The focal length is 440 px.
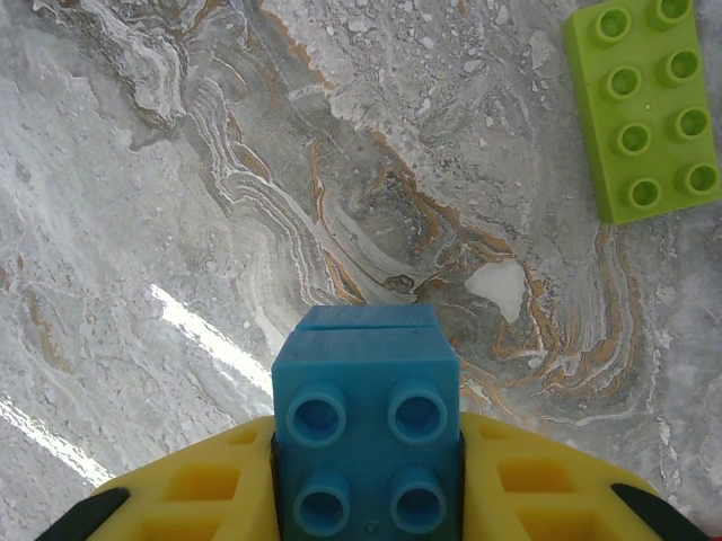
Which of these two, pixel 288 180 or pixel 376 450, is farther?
pixel 288 180

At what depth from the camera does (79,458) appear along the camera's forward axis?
173 mm

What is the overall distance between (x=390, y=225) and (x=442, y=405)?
0.280ft

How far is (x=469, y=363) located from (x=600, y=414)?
0.049m

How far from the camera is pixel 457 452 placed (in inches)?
2.98

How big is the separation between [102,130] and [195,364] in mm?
89

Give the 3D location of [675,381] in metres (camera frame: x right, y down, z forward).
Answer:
(0.106, 0.038, 0.148)

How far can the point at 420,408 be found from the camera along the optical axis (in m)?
0.075

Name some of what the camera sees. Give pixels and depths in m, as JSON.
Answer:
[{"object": "lime-green brick", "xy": [649, 107], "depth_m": 0.127}]

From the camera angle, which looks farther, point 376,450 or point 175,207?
point 175,207

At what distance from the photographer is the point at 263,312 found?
0.157 metres

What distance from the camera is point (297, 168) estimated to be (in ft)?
0.487

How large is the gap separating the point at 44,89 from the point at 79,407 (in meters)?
0.118

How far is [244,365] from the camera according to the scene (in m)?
0.161

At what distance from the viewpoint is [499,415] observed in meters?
0.155

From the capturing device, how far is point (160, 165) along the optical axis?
15.2cm

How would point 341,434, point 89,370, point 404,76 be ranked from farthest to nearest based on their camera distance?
point 89,370, point 404,76, point 341,434

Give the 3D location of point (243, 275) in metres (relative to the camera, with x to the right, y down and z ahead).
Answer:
(-0.042, 0.002, 0.156)
